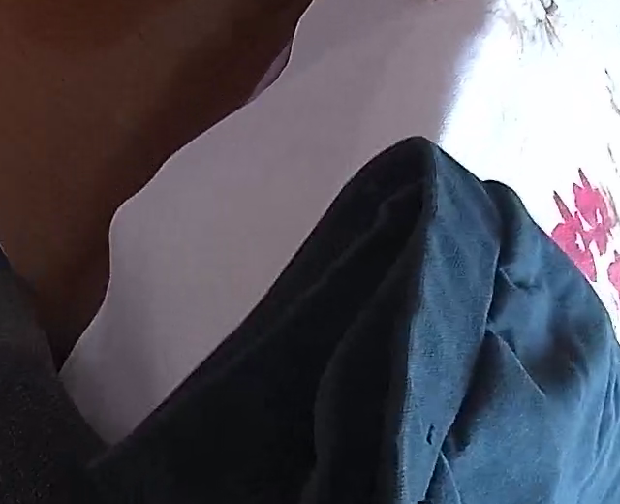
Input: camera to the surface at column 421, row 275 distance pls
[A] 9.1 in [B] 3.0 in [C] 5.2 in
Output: [C] 5.2 in
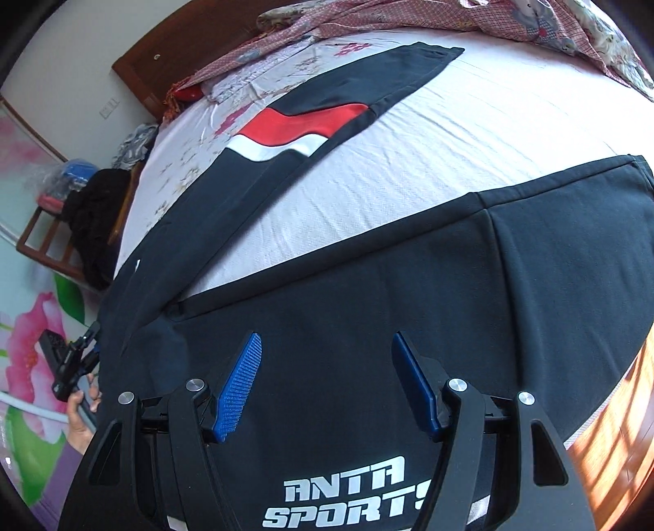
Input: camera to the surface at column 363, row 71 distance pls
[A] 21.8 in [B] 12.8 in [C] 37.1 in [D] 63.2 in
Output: [B] 12.8 in
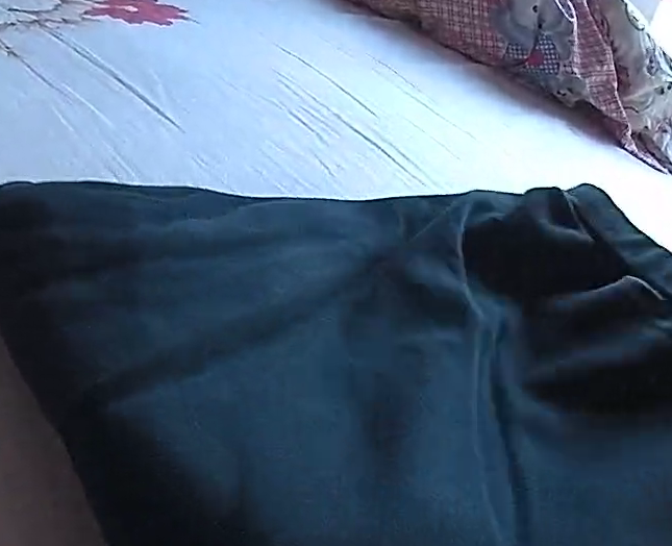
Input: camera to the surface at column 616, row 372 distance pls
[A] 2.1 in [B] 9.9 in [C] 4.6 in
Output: [B] 9.9 in
